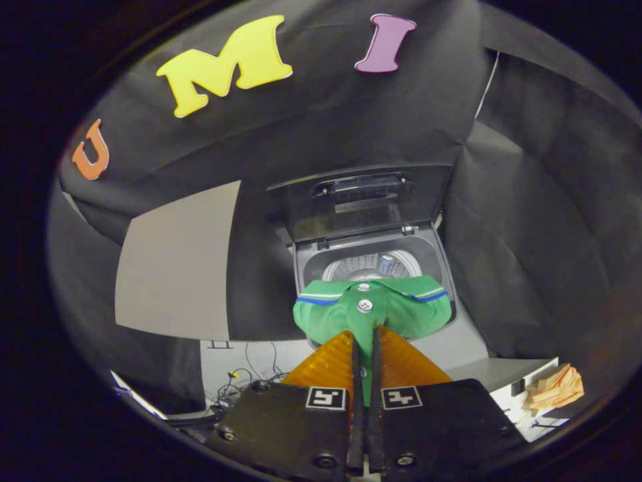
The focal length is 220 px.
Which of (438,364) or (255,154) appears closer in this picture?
(255,154)

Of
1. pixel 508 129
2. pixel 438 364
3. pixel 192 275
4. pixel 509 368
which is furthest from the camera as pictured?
pixel 438 364

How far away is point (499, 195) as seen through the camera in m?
0.538

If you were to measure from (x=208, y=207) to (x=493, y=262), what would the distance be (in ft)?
3.213

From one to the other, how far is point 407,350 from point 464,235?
925mm

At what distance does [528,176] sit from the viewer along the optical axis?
391mm

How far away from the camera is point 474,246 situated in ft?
2.498

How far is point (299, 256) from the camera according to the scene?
55.2 cm

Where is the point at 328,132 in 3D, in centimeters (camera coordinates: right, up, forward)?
(0.3, 43.0, 65.9)

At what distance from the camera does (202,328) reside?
0.246 m

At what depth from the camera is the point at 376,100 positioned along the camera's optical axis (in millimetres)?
550

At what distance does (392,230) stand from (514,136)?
1.776ft

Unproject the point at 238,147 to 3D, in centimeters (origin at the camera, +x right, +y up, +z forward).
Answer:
(-30.1, 35.5, 63.0)

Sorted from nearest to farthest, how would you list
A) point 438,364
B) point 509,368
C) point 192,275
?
point 192,275 → point 509,368 → point 438,364

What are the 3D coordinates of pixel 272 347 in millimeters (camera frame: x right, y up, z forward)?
(-300, -652, 1028)

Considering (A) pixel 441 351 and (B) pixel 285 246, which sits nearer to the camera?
(B) pixel 285 246

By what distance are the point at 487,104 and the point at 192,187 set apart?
1.133m

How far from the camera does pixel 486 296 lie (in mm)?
760

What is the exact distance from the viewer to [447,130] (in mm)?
580

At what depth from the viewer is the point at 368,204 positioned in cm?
43.3

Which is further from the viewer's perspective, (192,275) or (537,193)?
(537,193)

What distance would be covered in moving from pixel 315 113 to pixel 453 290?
2.376 feet

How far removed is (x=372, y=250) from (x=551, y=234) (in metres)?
0.590
